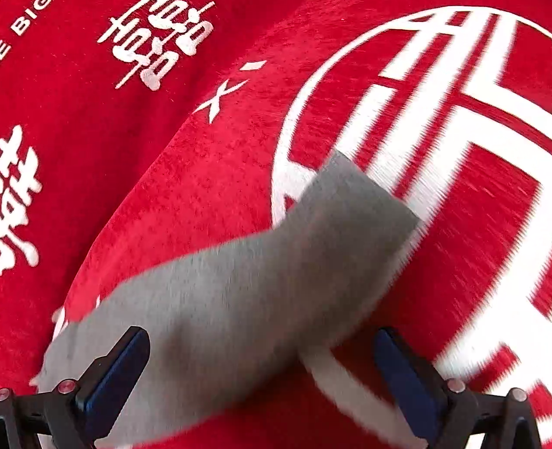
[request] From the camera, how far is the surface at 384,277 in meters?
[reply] 0.102 m
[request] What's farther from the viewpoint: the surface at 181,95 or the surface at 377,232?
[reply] The surface at 181,95
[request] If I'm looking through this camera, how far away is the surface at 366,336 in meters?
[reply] 0.097 m
